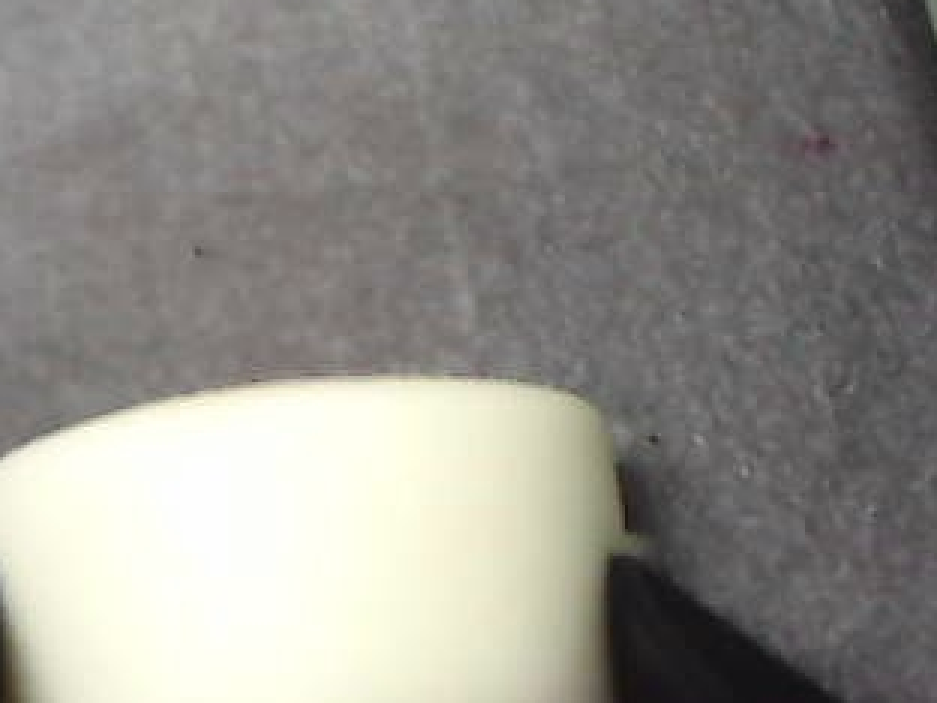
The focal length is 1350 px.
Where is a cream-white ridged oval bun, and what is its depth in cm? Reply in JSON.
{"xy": [307, 602], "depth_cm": 10.2}
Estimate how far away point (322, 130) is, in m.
0.158
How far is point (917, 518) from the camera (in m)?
0.145
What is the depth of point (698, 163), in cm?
15.7
